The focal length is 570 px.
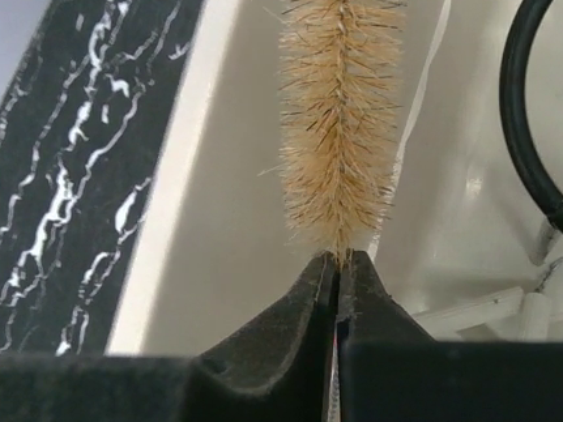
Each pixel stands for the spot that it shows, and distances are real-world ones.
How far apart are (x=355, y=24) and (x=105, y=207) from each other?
11.26 inches

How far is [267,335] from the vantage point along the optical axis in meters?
0.090

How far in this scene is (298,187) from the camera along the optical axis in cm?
12.7

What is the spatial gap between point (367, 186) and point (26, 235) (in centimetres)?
34.1

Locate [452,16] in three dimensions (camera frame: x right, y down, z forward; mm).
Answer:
(67, -77, 213)

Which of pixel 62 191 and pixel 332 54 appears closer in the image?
pixel 332 54

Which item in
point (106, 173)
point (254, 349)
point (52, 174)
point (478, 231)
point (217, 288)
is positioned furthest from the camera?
point (52, 174)

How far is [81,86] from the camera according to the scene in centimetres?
38.6

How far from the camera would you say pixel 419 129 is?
0.221 meters

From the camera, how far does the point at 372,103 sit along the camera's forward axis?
0.117m

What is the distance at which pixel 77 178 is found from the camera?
0.382 m

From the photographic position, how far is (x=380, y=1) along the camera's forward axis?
10.9cm

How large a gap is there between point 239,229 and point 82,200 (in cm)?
25.0

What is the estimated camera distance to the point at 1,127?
428mm

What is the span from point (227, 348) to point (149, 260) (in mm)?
62

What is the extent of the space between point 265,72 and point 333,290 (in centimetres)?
5.9

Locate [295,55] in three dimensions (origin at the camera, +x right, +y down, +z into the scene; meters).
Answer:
(0.003, -0.033, 0.119)

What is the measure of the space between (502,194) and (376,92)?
0.454ft

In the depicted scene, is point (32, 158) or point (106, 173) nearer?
point (106, 173)

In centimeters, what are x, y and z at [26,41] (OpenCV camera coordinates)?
(-17.6, -11.9, 42.3)

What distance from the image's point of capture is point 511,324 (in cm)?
22.0

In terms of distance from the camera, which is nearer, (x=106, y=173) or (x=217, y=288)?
(x=217, y=288)

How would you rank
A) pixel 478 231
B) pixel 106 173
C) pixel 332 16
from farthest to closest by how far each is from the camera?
pixel 106 173 > pixel 478 231 > pixel 332 16
